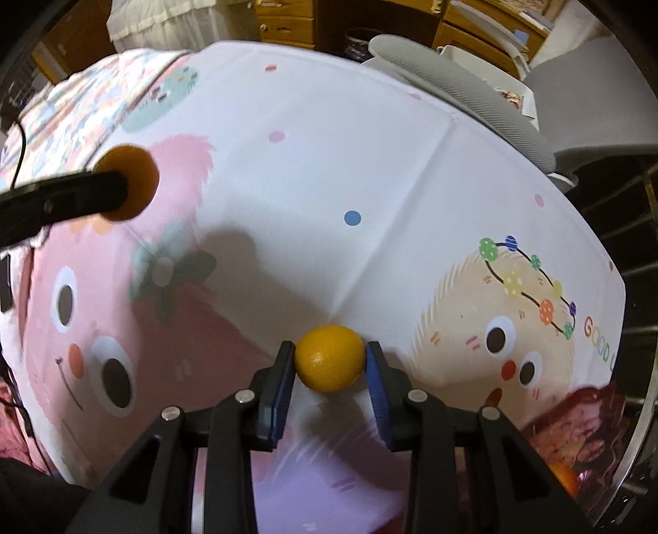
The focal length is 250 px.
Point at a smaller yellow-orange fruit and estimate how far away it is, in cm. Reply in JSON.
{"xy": [330, 358], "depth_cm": 10.5}
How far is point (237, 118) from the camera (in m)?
0.170
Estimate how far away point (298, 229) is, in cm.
15.4
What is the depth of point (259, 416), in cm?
6.9
